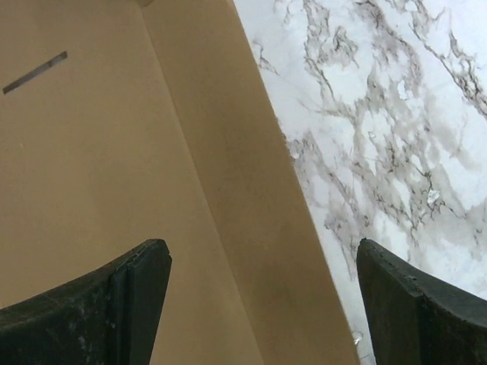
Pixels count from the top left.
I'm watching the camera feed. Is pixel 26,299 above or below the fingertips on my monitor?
below
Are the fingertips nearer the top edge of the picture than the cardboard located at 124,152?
no
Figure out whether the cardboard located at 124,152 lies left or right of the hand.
left
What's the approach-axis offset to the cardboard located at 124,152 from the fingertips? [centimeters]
9.2 cm
